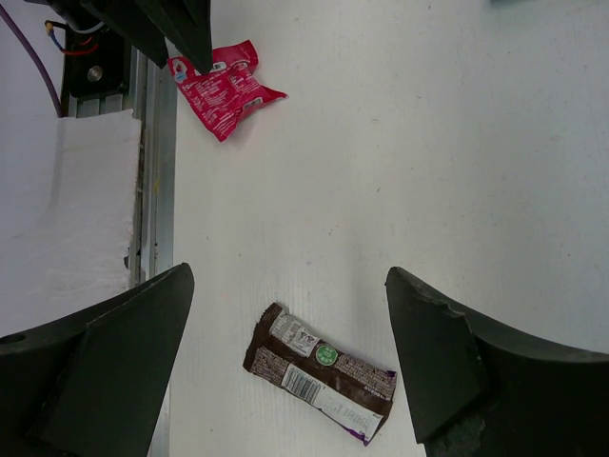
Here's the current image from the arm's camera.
Q1. Find the left/right offset of the small pink packet relative to the tips of the gripper. In centimeters, please.
A1. Left 7.2 cm

Q2. From this vantage point, how far off is the small pink packet? In centimeters, please.
A2. 35.5 cm

